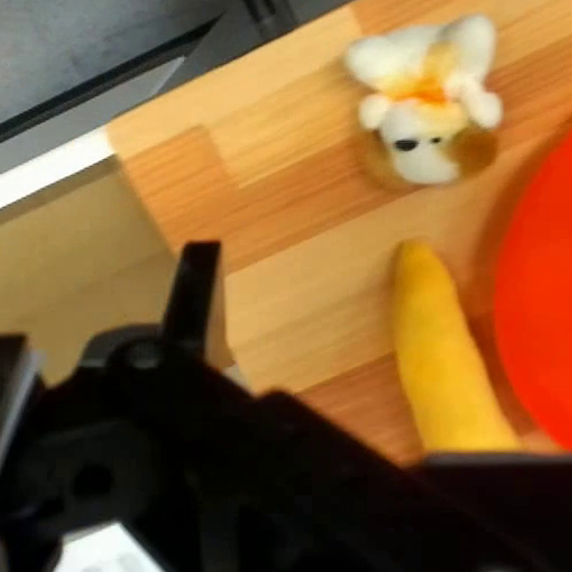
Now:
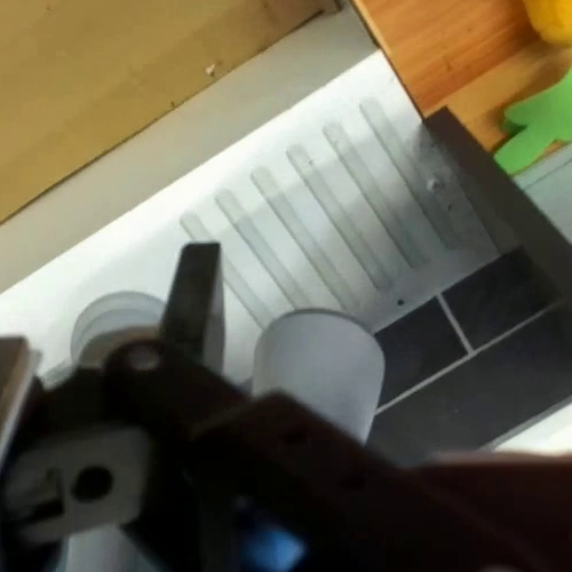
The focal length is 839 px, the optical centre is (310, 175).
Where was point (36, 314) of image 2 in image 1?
out of view
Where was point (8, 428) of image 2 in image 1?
on the gripper
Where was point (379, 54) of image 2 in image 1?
hidden
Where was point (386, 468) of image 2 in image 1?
on the gripper
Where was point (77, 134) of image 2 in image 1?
hidden
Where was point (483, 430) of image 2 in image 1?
out of view
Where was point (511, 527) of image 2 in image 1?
on the gripper
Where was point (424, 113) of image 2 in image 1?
hidden
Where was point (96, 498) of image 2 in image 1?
on the gripper
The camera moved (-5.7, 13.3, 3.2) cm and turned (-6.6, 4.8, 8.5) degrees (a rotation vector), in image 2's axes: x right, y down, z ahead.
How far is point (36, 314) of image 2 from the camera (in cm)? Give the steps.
Match in image 1: out of view, so can't triangulate
Estimated depth ≈ 37.1 cm
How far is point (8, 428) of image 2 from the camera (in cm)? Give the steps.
Match in image 1: it moves with the camera, so can't triangulate
Estimated depth ≈ 9.8 cm
